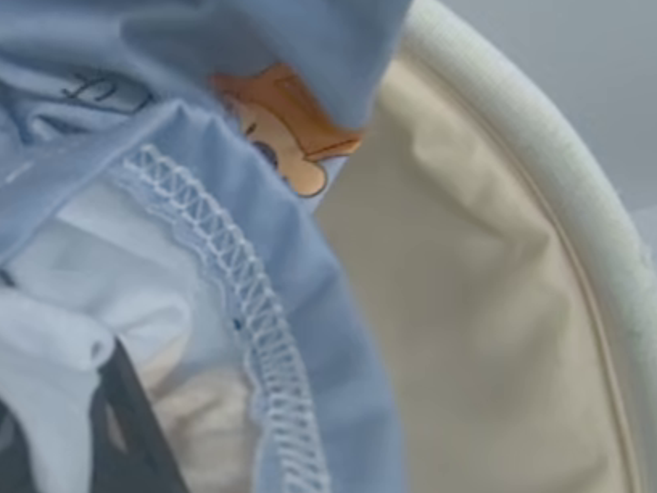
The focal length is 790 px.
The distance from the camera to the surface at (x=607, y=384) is 20 cm.
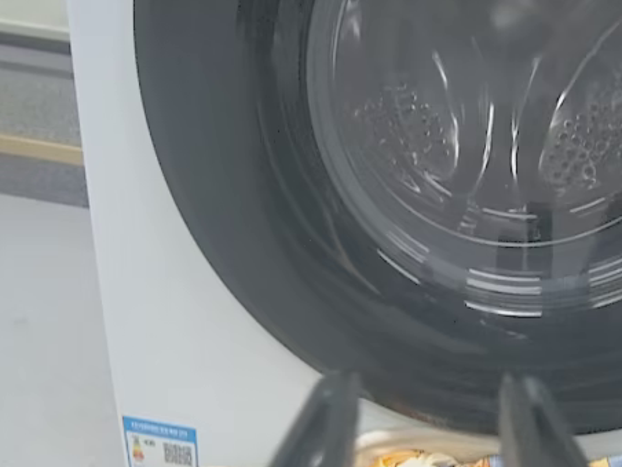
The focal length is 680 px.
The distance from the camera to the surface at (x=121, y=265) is 55 cm.
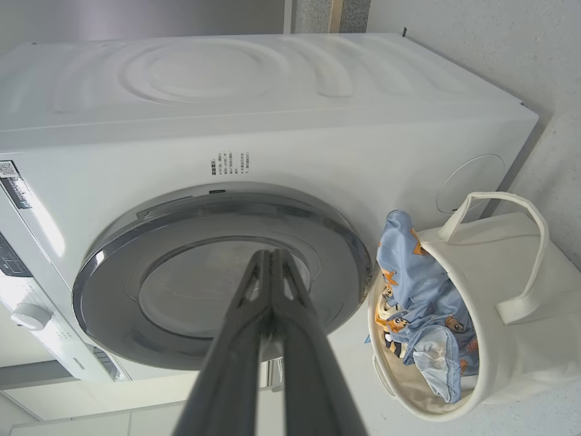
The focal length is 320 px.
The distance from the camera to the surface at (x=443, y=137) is 43 cm.
